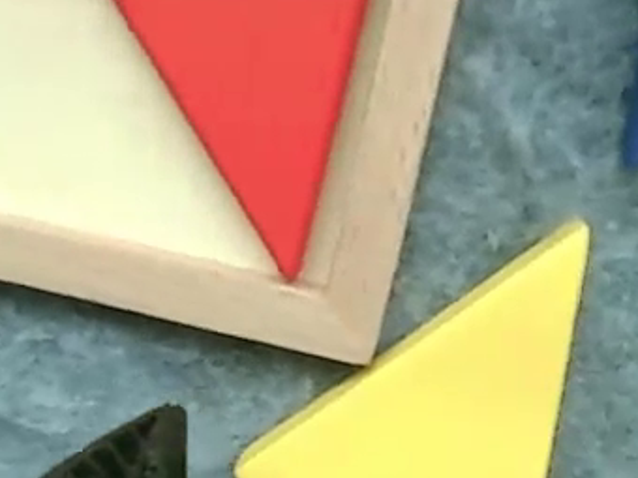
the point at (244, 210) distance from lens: 13.0 cm
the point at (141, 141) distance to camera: 13.6 cm
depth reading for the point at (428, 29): 12.5 cm
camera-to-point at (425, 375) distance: 13.3 cm
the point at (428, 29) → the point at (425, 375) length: 5.2 cm
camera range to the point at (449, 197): 13.7 cm
